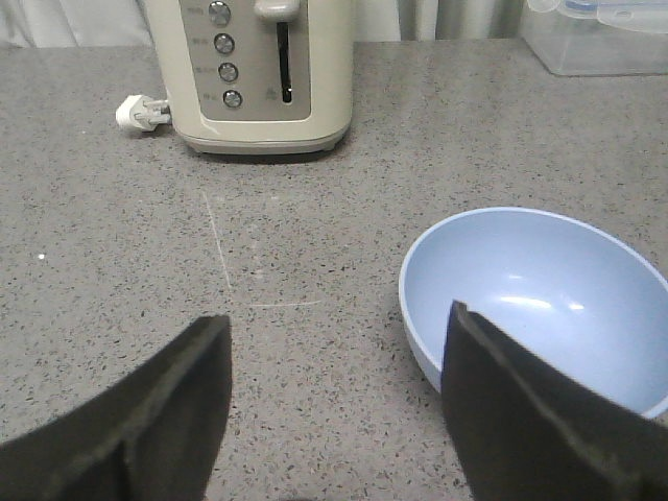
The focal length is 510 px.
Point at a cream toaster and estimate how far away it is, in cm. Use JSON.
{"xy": [262, 72], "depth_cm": 36.3}
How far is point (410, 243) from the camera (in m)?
0.354
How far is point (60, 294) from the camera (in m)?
0.321
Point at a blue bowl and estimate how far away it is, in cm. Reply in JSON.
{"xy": [543, 293], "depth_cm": 30.2}
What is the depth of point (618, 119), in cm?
47.3
